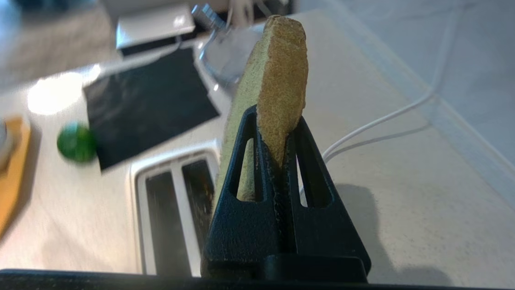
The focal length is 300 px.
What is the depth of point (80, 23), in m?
2.78
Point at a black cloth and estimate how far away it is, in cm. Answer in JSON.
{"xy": [148, 102], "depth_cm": 66.3}
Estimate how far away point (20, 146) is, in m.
0.58
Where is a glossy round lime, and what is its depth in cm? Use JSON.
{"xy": [77, 142], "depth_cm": 54.2}
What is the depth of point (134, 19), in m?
2.09
